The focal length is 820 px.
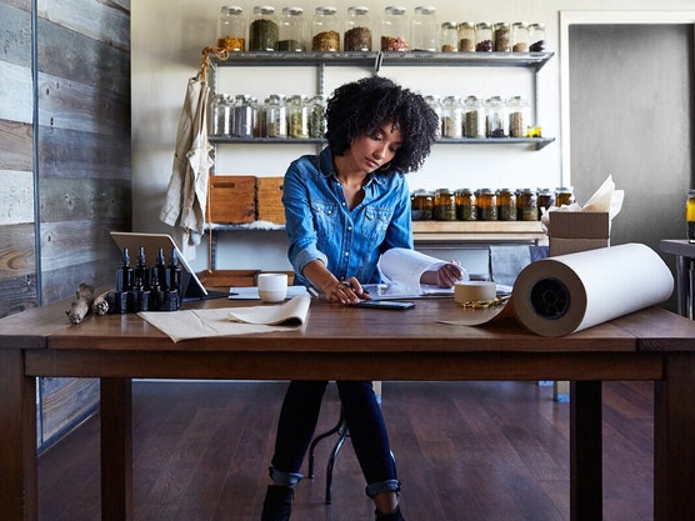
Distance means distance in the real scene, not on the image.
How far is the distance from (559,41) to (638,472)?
2752mm

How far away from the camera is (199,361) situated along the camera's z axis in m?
1.46

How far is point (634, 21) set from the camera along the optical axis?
476 cm

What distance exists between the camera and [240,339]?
142 centimetres

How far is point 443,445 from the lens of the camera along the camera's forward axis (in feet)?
10.7

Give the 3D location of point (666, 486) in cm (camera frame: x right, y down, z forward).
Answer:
(56, 40, 142)

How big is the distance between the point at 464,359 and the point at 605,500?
4.85 ft

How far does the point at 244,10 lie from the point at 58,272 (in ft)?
6.72

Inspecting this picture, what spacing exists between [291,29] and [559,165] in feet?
5.62

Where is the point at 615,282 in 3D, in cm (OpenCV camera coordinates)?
(49, 4, 150)

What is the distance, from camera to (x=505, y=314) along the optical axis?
60.4 inches

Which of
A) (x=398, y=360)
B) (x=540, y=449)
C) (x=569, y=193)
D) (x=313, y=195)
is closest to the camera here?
(x=398, y=360)

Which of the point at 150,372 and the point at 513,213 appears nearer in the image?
the point at 150,372

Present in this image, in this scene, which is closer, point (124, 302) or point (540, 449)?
point (124, 302)

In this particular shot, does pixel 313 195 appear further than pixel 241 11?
No

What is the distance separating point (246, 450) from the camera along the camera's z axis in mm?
3205

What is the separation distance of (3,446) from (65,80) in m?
2.41

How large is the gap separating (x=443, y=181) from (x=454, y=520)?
8.54ft

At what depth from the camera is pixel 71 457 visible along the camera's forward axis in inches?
125

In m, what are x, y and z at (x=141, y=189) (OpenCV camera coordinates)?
(-1.15, -0.40, 4.69)

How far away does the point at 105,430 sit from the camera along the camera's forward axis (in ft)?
6.67

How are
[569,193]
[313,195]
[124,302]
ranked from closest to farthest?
[124,302]
[313,195]
[569,193]

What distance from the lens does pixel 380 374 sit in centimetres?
143
